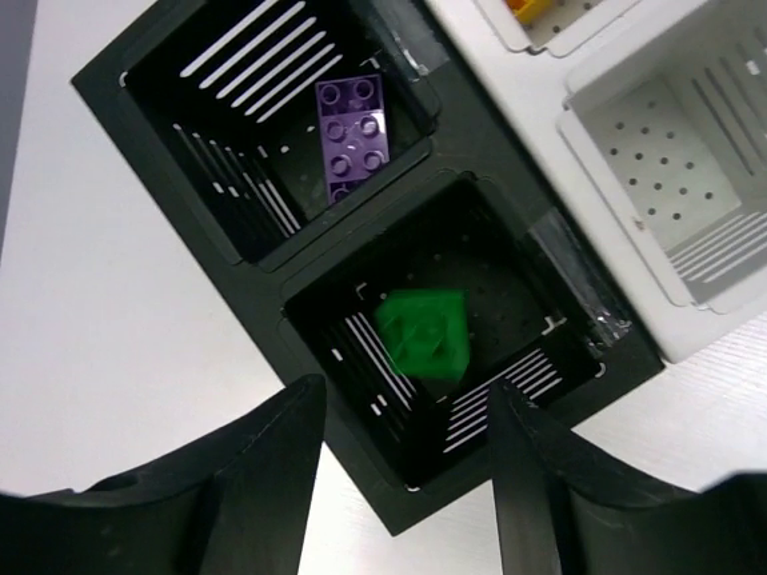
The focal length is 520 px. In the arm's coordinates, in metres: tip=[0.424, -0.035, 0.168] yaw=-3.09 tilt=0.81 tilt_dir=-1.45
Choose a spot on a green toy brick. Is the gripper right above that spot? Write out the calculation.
Green toy brick: at (423, 334)
Spot straight below the gripper: (424, 348)
Gap right in the picture ≈ -0.001 m
Gap up in the picture ≈ 0.007 m
Picture right, in the arm's axes = (cos(yaw), sin(yaw)) = (cos(-3.09), sin(-3.09)) = (-0.999, -0.052)
Picture up, in the arm's axes = (-sin(yaw), cos(yaw)) = (0.052, -0.999)
Move = gap right * picture right + gap up * picture up = -0.001 * (-0.999, -0.052) + 0.007 * (0.052, -0.999) = (0.001, -0.007) m
New position = tip + move = (0.424, -0.035) + (0.001, -0.007) = (0.425, -0.042) m
Distance to move = sqrt(0.001^2 + (-0.007)^2) = 0.007 m
Lined up (within 0.02 m)? 0.007 < 0.02, so yes
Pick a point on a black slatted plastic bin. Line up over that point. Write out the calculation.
Black slatted plastic bin: at (384, 496)
Spot straight below the gripper: (424, 348)
Gap right in the picture ≈ -0.008 m
Gap up in the picture ≈ -0.041 m
Picture right, in the arm's axes = (cos(yaw), sin(yaw)) = (cos(-3.09), sin(-3.09)) = (-0.999, -0.052)
Picture up, in the arm's axes = (-sin(yaw), cos(yaw)) = (0.052, -0.999)
Move = gap right * picture right + gap up * picture up = -0.008 * (-0.999, -0.052) + (-0.041) * (0.052, -0.999) = (0.006, 0.041) m
New position = tip + move = (0.424, -0.035) + (0.006, 0.041) = (0.430, 0.006) m
Distance to move = sqrt(0.006^2 + 0.041^2) = 0.041 m
Lined up already (within 0.02 m)? 0.041 >= 0.02, so no
